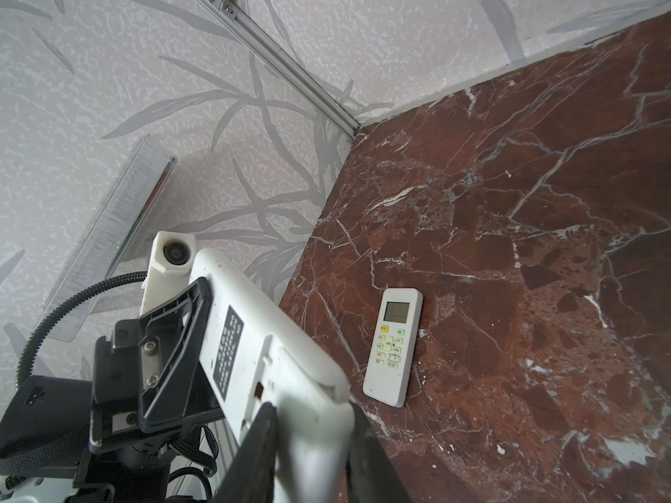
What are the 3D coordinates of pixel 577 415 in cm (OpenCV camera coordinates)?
(18.0, 11.5, 23.2)

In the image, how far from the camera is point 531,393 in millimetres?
256

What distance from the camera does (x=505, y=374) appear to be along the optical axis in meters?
0.275

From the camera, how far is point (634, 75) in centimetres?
30.6

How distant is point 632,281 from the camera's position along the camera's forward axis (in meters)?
0.243

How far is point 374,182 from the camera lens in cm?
56.6

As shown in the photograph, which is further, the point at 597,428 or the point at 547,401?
the point at 547,401

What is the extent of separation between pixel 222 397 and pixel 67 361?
0.613m

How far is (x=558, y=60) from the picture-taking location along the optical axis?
1.232 ft

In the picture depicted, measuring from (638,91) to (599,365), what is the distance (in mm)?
244

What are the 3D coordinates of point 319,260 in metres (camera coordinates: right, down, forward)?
(-0.037, 0.019, 0.596)

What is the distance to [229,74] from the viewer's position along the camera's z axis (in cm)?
60.2

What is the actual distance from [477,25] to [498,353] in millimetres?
421

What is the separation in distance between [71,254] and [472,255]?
2.216ft

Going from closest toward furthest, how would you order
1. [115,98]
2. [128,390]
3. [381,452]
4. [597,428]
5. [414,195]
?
[381,452], [128,390], [597,428], [414,195], [115,98]

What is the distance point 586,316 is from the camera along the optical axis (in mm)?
253

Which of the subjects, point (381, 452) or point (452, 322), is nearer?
point (381, 452)
